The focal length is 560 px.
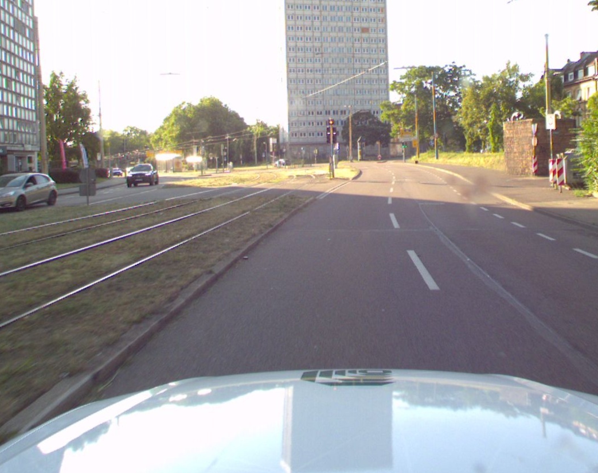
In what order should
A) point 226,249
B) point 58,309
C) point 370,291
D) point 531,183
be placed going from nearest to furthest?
point 58,309, point 370,291, point 226,249, point 531,183

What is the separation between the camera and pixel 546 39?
37.8m

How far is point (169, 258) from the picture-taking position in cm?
851

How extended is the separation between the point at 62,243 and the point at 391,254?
247 inches

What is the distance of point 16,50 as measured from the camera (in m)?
65.5

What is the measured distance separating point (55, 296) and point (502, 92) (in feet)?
221

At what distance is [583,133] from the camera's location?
18.2 m

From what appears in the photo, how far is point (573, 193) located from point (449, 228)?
10.0 metres

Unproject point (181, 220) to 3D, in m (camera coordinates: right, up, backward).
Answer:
(-3.03, 0.49, -15.01)

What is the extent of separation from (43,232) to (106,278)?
6810 millimetres

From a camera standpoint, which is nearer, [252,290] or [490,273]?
[252,290]

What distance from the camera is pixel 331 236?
11.6 m

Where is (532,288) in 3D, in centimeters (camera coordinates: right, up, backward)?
(286, -61, -671)

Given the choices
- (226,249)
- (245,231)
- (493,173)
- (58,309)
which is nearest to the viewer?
(58,309)

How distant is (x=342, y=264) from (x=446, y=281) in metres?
1.85

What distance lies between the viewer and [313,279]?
7.54 metres

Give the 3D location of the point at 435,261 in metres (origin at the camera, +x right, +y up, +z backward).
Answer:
(2.14, -0.36, -8.58)

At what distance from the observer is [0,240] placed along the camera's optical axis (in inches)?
470

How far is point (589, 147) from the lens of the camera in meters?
18.1

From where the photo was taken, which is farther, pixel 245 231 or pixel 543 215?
pixel 543 215

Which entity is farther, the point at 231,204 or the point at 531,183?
the point at 531,183

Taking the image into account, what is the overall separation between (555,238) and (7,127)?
64892mm

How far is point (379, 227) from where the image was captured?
12894 mm
